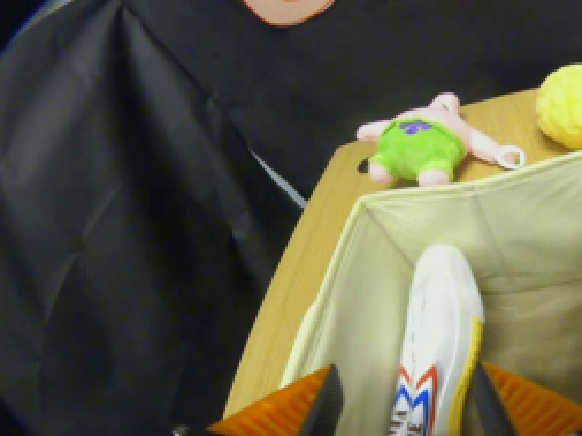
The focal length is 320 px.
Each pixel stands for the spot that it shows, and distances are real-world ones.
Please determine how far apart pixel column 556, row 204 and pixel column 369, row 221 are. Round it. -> 15 cm.
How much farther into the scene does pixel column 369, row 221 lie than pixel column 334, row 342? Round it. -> 7 cm.
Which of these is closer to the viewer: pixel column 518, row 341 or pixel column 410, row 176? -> Pixel column 518, row 341.
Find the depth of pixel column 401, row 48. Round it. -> 61 cm.
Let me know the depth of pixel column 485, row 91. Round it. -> 59 cm.
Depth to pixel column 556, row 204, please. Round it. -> 16 cm.
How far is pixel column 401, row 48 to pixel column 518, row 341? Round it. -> 71 cm.
